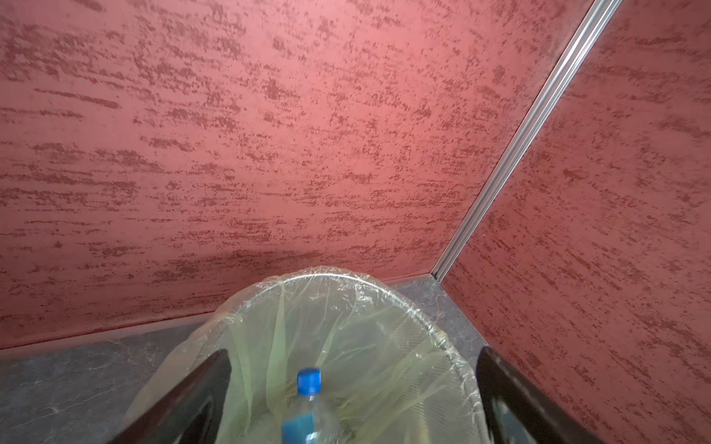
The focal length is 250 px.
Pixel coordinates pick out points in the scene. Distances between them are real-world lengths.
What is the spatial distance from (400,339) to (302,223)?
0.283 m

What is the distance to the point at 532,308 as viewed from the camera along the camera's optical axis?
66.2 centimetres

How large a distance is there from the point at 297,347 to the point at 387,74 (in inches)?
16.35

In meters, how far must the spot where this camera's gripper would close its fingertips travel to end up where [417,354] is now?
0.244

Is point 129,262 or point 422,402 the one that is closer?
point 422,402

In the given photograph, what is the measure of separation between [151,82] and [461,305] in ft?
3.025

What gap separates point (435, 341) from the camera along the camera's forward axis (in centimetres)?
28.8

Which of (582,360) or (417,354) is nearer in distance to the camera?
(417,354)

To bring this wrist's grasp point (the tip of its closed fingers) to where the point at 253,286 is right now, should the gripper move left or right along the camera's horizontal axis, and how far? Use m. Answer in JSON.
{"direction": "left", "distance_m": 0.104}

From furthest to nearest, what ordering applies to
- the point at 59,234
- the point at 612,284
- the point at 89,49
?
1. the point at 612,284
2. the point at 59,234
3. the point at 89,49

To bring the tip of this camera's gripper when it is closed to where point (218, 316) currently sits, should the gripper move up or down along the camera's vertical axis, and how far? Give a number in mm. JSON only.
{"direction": "down", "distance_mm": 31}

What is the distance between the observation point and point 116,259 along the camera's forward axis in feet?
1.283

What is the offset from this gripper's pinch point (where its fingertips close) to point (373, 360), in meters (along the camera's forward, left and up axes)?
(0.255, -0.029, -0.132)

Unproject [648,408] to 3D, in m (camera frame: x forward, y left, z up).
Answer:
(0.490, -0.583, -0.346)

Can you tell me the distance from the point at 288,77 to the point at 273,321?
30.0 centimetres

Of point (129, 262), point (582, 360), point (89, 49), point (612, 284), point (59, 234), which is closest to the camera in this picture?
point (89, 49)

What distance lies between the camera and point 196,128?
0.333m

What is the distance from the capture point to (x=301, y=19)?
312 mm

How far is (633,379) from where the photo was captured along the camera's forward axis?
1.662 feet

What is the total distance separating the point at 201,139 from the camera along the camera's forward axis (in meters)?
0.342

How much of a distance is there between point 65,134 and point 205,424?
1.237 feet

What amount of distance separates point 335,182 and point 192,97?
252 millimetres

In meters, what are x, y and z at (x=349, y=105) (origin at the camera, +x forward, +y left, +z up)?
(0.404, 0.005, 0.174)

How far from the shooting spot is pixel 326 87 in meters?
0.372

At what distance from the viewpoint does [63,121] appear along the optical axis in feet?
0.906

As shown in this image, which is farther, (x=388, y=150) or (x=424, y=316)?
(x=388, y=150)

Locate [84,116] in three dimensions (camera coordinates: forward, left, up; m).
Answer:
(0.281, 0.303, 0.110)
